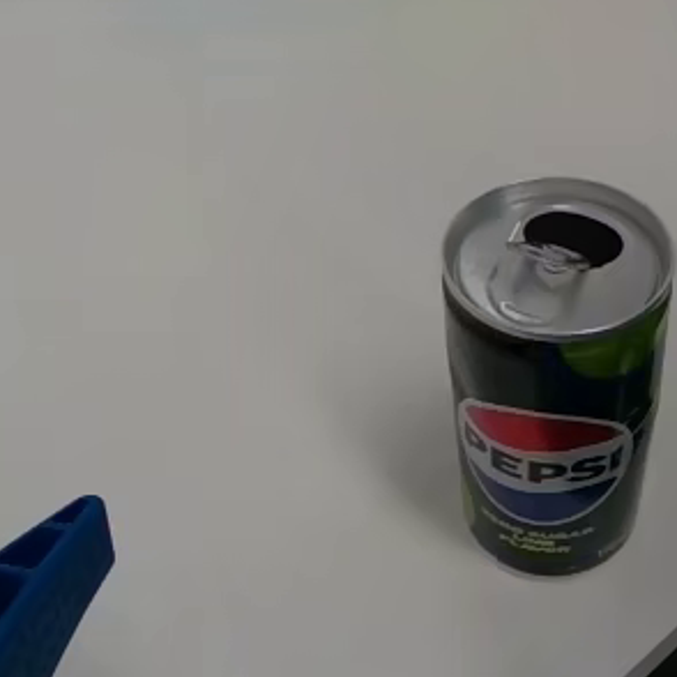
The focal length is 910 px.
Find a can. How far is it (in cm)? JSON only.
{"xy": [553, 325], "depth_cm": 19.1}
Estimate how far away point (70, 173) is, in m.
0.417
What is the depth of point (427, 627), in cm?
25.0
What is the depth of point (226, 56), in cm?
48.6
